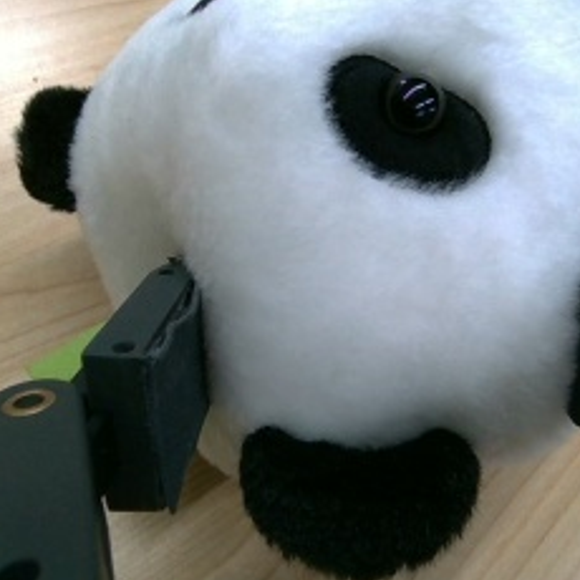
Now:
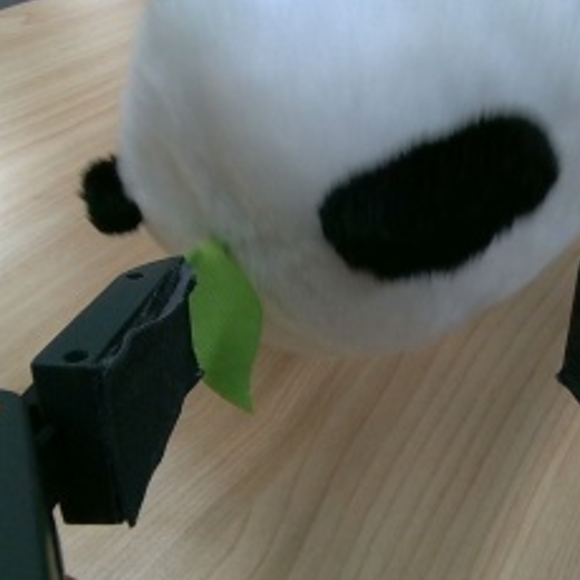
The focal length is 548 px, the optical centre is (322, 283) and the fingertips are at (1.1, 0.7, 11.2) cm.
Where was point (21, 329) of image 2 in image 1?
[42, 217]
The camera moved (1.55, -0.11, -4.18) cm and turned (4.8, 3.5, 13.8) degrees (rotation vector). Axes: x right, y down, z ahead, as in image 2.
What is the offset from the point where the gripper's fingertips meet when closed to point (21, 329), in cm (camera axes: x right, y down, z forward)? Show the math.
Same point in image 1: (42, 217)
Lens distortion: small
Without the rotation = (42, 217) rotated by (-4.8, -3.5, -13.8) degrees = (-3, 336)
Parallax in x = -3 - 21 = -24 px
Pixels from centre = -3 - 322 = -325 px
Depth = (focal length × move right - pixels from centre × move ahead) / parallax = (548 × 1.55 - (-325) × (-4.18)) / (-24) = (849.4 - 1358.5) / (-24) = -509.1 / (-24) = 21.2 cm
Right of the camera = (x - centre x) × depth / focal length = (21 - 322) × 21.2 / 548 = -11.6 cm
Down from the camera = (y - centre y) × depth / focal length = (329 - 283) × 21.2 / 548 = 1.8 cm
From the fingertips = (right, down, depth) - fingertips = (-11.6, 1.8, 21.2) - (1.1, 0.7, 11.2) = (-12.7, 1.1, 10.0) cm
If I closed now, would that point be between the fingertips? no
